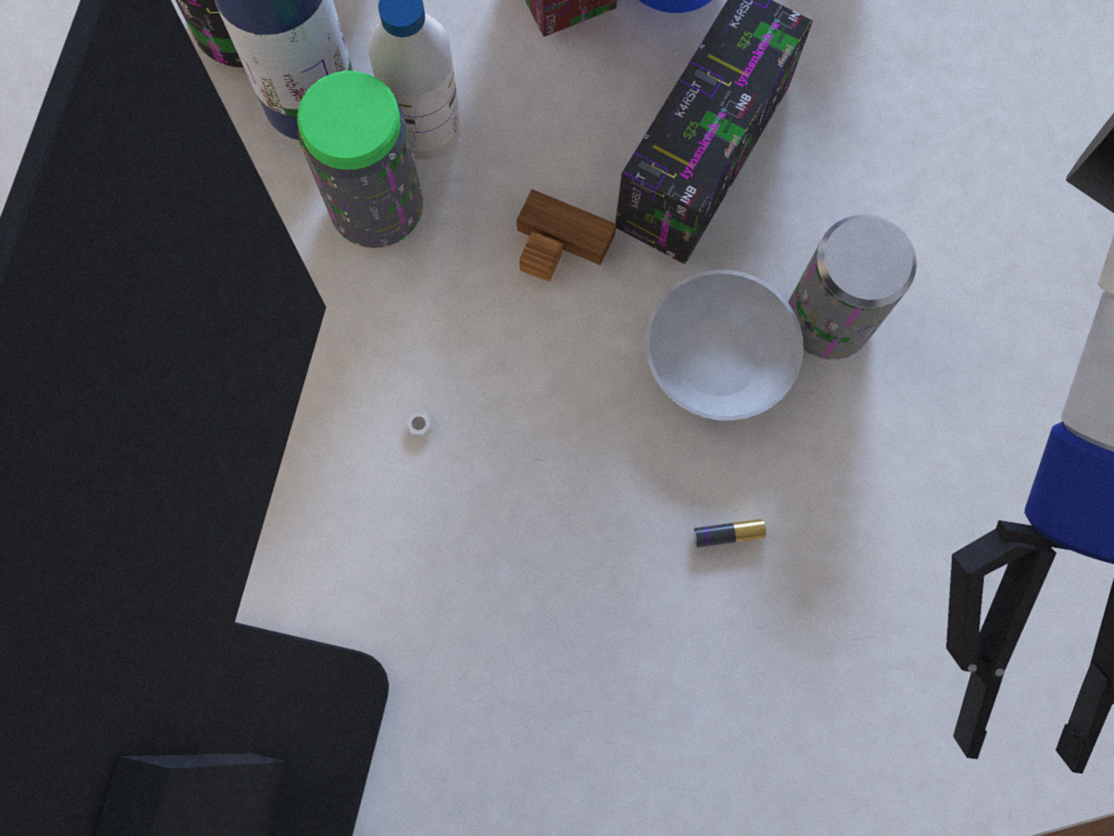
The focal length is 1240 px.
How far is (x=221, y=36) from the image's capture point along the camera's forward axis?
939 millimetres

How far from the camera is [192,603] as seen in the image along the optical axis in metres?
0.648

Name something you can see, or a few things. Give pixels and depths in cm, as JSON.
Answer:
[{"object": "jar", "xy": [361, 158], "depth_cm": 81.1}, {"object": "battery", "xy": [730, 532], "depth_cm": 88.1}]

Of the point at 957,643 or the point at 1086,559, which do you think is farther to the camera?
the point at 1086,559

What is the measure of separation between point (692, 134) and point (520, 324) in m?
0.189

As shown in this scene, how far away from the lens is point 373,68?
86.4 centimetres

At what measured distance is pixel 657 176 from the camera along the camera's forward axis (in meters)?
0.862

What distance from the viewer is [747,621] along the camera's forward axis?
0.879 meters

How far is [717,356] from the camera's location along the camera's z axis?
36.41 inches

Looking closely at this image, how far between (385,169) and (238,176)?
0.871 ft

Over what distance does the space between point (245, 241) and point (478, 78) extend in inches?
17.01

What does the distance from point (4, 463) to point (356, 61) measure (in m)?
0.649

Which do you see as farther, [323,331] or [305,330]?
[323,331]

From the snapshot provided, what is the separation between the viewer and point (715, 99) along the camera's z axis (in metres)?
0.877

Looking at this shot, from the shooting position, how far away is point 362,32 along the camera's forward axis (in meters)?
0.997

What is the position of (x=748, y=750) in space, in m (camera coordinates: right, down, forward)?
(0.132, 0.229, 0.856)

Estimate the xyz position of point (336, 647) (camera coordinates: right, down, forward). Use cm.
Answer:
(-15.3, 16.0, 86.3)

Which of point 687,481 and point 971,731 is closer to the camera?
point 971,731
